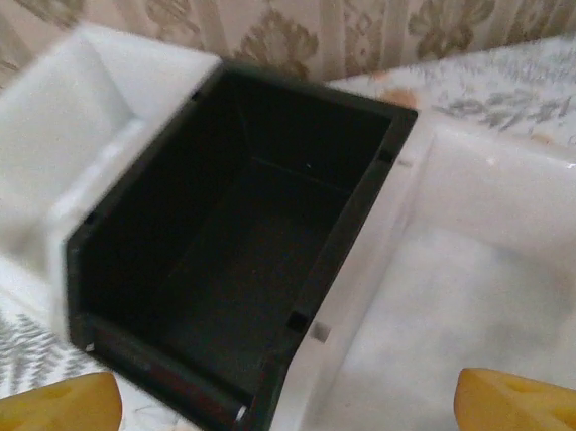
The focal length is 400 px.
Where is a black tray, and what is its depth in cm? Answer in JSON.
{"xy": [241, 253], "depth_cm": 25.4}
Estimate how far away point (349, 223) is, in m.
0.169
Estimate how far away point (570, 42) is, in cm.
31.3
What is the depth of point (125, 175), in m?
0.199
